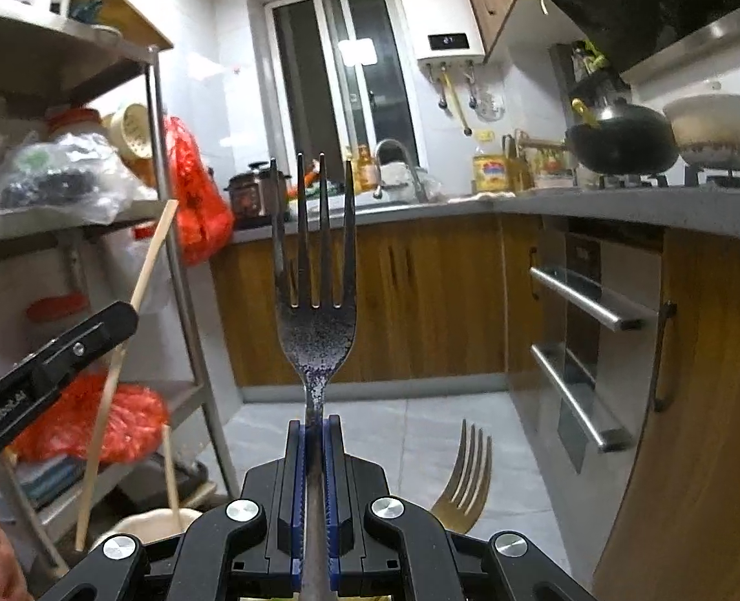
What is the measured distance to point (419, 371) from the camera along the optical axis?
5.349 feet

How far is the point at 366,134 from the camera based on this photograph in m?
2.090

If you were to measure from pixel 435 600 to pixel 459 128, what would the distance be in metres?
2.118

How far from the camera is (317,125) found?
6.902 ft

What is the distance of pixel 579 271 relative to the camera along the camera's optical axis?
74.1 cm

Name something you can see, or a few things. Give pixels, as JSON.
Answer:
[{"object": "dark steel fork", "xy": [316, 321]}]

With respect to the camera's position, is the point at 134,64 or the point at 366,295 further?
the point at 366,295

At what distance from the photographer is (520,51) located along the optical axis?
5.035 feet

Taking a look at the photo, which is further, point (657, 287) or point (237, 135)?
point (237, 135)

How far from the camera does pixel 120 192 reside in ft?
1.873

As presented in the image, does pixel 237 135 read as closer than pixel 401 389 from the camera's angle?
No

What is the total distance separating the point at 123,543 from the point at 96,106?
54.06 inches

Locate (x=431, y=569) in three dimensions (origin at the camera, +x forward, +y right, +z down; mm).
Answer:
(59, 13, 47)

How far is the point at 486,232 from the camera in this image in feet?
4.831

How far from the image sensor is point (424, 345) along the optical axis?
5.257 ft

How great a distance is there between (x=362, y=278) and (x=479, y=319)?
49.1 centimetres

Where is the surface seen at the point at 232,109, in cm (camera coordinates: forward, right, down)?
(185.6, -69.0, -103.4)

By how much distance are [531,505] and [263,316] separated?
4.128 feet
